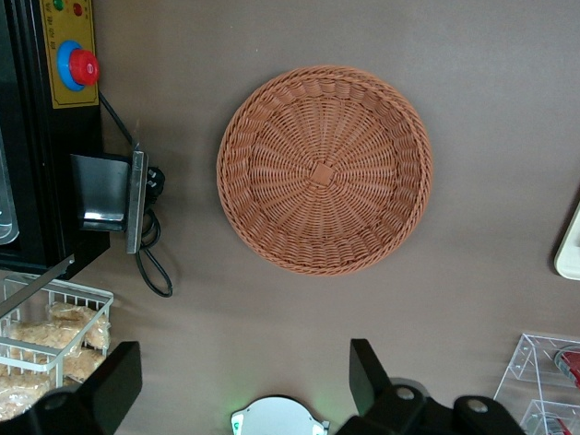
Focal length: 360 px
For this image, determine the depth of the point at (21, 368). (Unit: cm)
Maybe 50.9 cm.
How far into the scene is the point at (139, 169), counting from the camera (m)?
Roughly 0.480 m from the viewpoint.
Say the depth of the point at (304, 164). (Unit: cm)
52.2 cm or so.
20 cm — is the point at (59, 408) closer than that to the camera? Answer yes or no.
Yes.
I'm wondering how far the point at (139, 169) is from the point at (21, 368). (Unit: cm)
33.6 cm or so.
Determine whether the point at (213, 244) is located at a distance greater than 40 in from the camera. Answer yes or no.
No.
